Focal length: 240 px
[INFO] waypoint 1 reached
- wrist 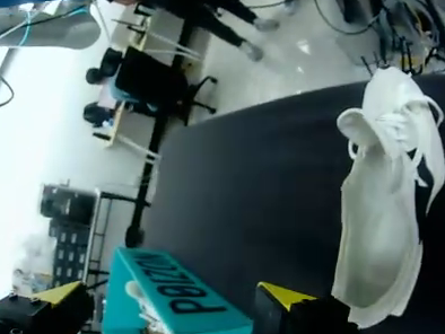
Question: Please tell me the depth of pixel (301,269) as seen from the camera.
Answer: 0.3 meters.

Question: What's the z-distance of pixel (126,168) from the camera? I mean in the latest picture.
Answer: 3.0 meters.

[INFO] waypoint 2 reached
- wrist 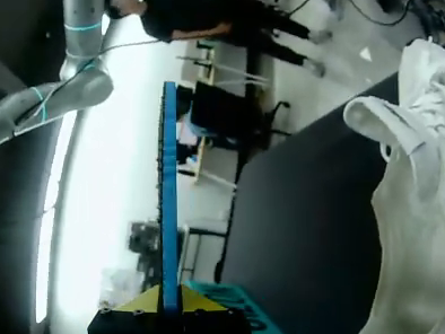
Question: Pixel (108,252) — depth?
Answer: 2.8 meters.

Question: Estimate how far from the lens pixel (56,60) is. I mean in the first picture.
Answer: 2.4 meters.

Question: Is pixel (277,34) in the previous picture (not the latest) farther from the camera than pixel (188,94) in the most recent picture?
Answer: No.

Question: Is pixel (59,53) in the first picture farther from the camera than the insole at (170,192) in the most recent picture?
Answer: Yes.

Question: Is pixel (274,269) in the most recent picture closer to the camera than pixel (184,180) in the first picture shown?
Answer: Yes.

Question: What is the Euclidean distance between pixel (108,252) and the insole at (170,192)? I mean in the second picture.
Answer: 3.2 meters.

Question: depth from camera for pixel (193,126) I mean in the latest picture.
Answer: 2.2 meters.

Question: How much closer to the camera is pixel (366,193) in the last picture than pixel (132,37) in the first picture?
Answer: 2.6 meters.

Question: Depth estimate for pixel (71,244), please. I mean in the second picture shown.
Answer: 2.7 meters.

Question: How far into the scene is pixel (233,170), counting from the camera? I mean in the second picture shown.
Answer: 3.3 meters.

